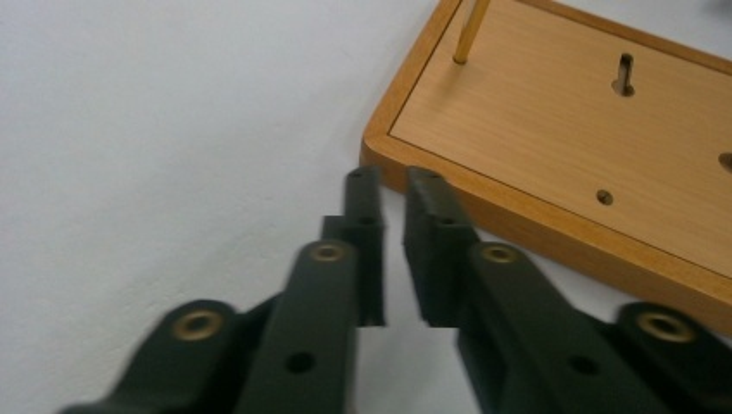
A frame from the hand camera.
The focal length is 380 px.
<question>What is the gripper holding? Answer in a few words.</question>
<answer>Nothing</answer>
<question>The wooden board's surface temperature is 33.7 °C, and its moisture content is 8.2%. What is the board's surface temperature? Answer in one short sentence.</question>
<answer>The board's surface temperature is 33.7 °C.</answer>
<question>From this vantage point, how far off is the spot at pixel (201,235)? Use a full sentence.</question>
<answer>The distance between the lens and the spot at pixel (201,235) is 13 cm.</answer>
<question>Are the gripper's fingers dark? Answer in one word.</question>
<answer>Yes</answer>
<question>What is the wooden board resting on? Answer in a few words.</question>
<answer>A white surface</answer>
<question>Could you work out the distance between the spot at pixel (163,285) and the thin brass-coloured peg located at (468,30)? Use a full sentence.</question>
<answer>A straight line from the spot at pixel (163,285) to the thin brass-coloured peg located at (468,30) would be 15 cm long.</answer>
